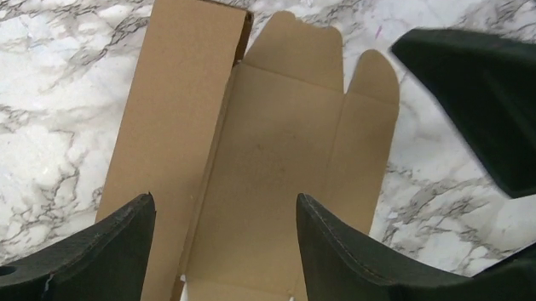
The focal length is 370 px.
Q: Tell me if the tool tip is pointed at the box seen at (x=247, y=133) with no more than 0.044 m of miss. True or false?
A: False.
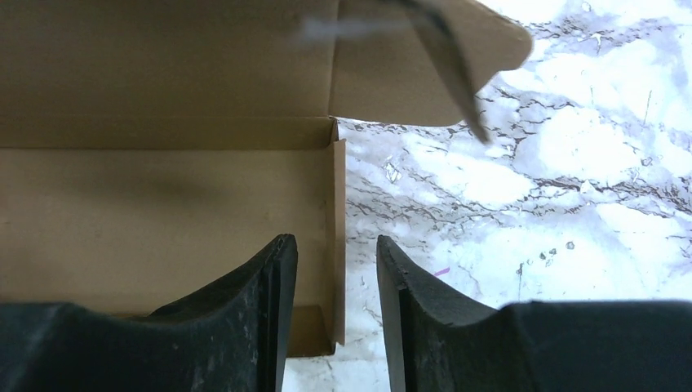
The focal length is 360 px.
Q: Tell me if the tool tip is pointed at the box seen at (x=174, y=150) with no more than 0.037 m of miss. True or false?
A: False.
